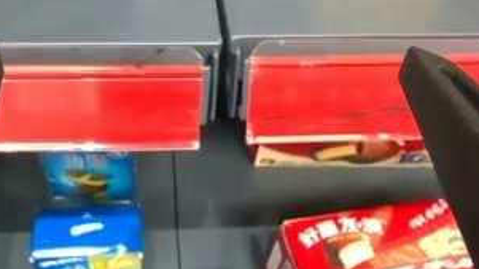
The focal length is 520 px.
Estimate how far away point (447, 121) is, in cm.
10.7
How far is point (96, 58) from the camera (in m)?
0.216
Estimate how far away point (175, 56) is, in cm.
20.8
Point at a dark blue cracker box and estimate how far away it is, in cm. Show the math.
Position in the image: (86, 239)
Edge pixels: (30, 255), (142, 252)
Span in the image = sqrt((142 - 30)^2 + (255 - 252)^2) = 112 px
Actual span: about 9.5 cm
Depth = focal length * actual span / span in the image = 520 * 9.5 / 112 = 44.1 cm
